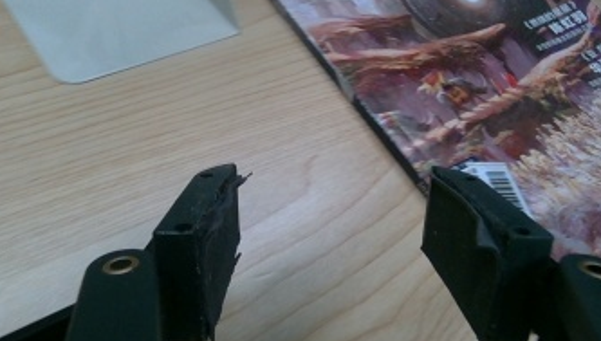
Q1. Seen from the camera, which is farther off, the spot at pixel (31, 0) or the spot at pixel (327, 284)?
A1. The spot at pixel (31, 0)

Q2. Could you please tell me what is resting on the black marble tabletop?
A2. The tabletop is actually light wood grain, not black marble.

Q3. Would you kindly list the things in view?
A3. A magazine or book with a colorful cover, a pale flat object, a wooden surface and black gripper fingers.

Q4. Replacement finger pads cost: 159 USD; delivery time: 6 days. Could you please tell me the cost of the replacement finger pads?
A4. 159 USD

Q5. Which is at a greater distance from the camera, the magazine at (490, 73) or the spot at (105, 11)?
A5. The magazine

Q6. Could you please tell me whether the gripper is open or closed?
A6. It's open.

